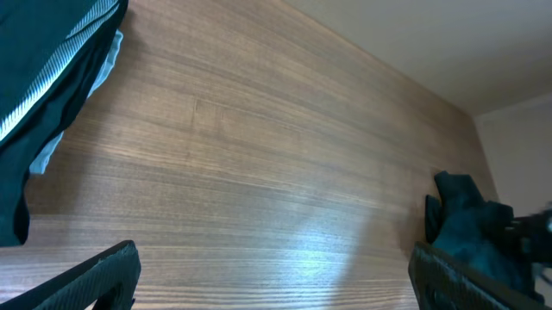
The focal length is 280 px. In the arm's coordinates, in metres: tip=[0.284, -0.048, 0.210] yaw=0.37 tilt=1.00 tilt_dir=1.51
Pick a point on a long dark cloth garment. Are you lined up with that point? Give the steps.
Long dark cloth garment: at (56, 34)
Going straight down, the gripper lands at: (146, 268)
Offset right in the image: about -0.113 m
Offset up in the image: about 0.168 m
Image right, in the arm's axes = (cos(yaw), sin(yaw)) = (cos(0.37), sin(0.37)) = (0.932, 0.362)
Image up, in the arm's axes = (-sin(yaw), cos(yaw)) = (-0.362, 0.932)
Move = offset right * image right + offset up * image up = -0.113 * (0.932, 0.362) + 0.168 * (-0.362, 0.932) = (-0.166, 0.116) m
Target = tip + move = (0.284, -0.048) + (-0.166, 0.116) = (0.118, 0.068) m
Length of the move = sqrt((-0.166)^2 + 0.116^2) = 0.203 m
Lined up (within 0.02 m)? 0.203 >= 0.02, so no
